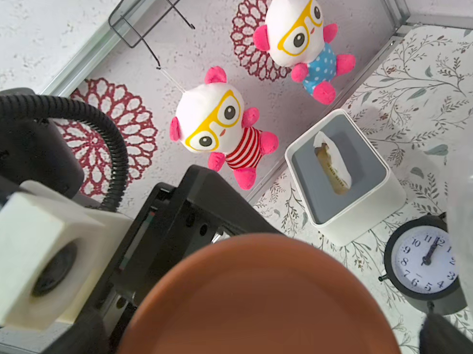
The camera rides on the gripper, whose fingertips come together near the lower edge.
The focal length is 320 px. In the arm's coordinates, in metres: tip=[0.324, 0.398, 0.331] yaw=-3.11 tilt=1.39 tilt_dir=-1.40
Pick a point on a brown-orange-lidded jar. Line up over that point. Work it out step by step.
Brown-orange-lidded jar: at (259, 353)
Where the gripper would land: (266, 334)
Gap right in the image: about 0.004 m
Gap up in the image: about -0.007 m
Image right, in the arm's axes = (cos(yaw), sin(yaw)) = (cos(-3.11), sin(-3.11)) = (-1.000, -0.032)
Image up, in the arm's axes = (-sin(yaw), cos(yaw)) = (0.032, -1.000)
Move = gap right * image right + gap up * image up = 0.004 * (-1.000, -0.032) + (-0.007) * (0.032, -1.000) = (-0.004, 0.007) m
New position = tip + move = (0.324, 0.398) + (-0.004, 0.007) = (0.320, 0.405) m
Length of the move = sqrt((-0.004)^2 + 0.007^2) = 0.008 m
Already lined up (within 0.02 m)? 0.008 < 0.02, so yes
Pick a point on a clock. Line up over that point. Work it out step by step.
Clock: at (419, 261)
Where the gripper would land: (266, 334)
Gap right in the image: about 0.005 m
Gap up in the image: about 0.163 m
Image right, in the arm's axes = (cos(yaw), sin(yaw)) = (cos(-3.11), sin(-3.11)) = (-1.000, -0.032)
Image up, in the arm's axes = (-sin(yaw), cos(yaw)) = (0.032, -1.000)
Move = gap right * image right + gap up * image up = 0.005 * (-1.000, -0.032) + 0.163 * (0.032, -1.000) = (0.000, -0.163) m
New position = tip + move = (0.324, 0.398) + (0.000, -0.163) = (0.324, 0.235) m
Length of the move = sqrt(0.000^2 + (-0.163)^2) = 0.163 m
Already lined up (within 0.02 m)? 0.163 >= 0.02, so no
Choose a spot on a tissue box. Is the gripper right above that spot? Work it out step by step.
Tissue box: at (346, 215)
Where the gripper would land: (266, 334)
Gap right in the image: about -0.056 m, after correcting for the viewing angle (in raw pixels, the point is right of the landing spot)
Gap up in the image: about 0.237 m
Image right, in the arm's axes = (cos(yaw), sin(yaw)) = (cos(-3.11), sin(-3.11)) = (-1.000, -0.032)
Image up, in the arm's axes = (-sin(yaw), cos(yaw)) = (0.032, -1.000)
Move = gap right * image right + gap up * image up = -0.056 * (-1.000, -0.032) + 0.237 * (0.032, -1.000) = (0.064, -0.235) m
New position = tip + move = (0.324, 0.398) + (0.064, -0.235) = (0.388, 0.163) m
Length of the move = sqrt(0.064^2 + (-0.235)^2) = 0.244 m
Lined up (within 0.02 m)? 0.244 >= 0.02, so no
